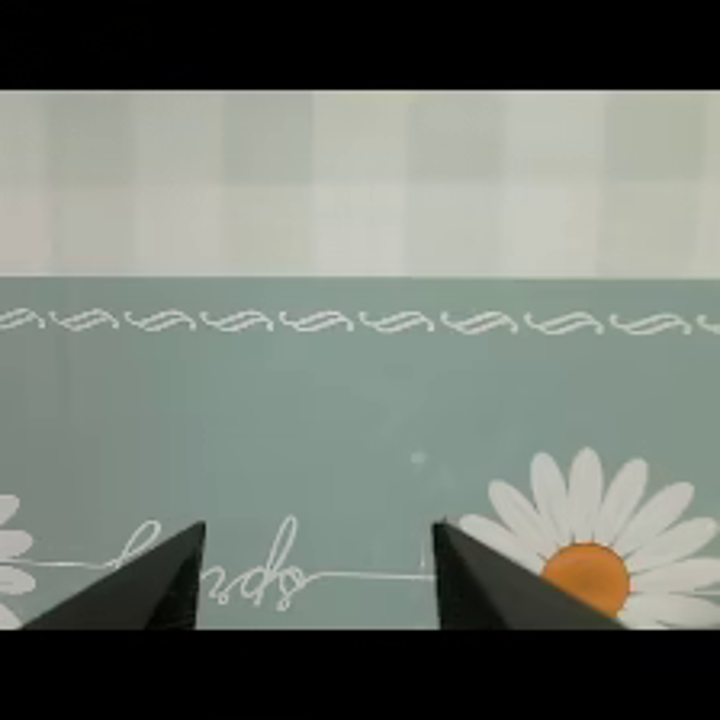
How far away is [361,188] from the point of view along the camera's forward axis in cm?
31.5

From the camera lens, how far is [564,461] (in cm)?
32.1

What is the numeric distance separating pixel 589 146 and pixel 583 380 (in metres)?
0.10

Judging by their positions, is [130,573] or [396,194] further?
[396,194]

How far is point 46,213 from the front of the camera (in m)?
0.33

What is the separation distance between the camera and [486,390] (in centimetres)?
32.1

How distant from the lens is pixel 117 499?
344 millimetres

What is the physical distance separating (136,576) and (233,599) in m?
0.20

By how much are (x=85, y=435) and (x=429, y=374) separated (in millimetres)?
160

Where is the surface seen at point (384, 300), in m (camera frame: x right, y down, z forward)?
(0.031, -0.044, 0.320)

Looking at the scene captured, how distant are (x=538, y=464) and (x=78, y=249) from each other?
0.737 feet

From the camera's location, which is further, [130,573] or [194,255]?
[194,255]

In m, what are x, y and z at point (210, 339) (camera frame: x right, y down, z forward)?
(-0.046, -0.028, 0.330)

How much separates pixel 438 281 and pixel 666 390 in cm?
10.7

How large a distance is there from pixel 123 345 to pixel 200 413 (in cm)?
4.6

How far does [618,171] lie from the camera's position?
0.997 ft

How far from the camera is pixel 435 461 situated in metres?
0.33

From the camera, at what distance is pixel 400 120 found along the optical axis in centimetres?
30.9

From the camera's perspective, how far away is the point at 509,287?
0.31 meters

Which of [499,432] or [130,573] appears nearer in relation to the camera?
[130,573]

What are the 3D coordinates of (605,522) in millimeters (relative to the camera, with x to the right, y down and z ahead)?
(128, 53, 322)
